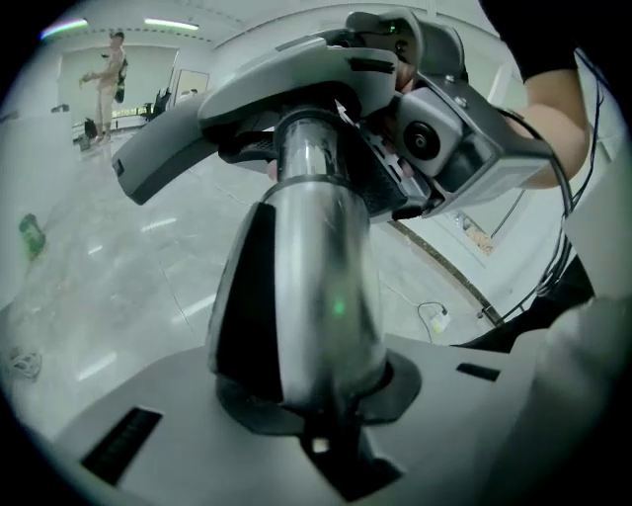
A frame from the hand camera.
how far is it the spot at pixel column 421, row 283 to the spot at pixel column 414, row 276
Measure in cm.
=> 7.1 cm
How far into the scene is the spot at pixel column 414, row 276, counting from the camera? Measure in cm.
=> 94.4 cm
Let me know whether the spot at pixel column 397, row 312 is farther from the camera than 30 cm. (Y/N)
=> Y
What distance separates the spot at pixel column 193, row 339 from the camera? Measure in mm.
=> 280 mm
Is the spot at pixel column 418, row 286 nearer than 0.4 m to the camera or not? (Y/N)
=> N
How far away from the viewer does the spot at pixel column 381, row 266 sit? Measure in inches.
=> 34.1 in
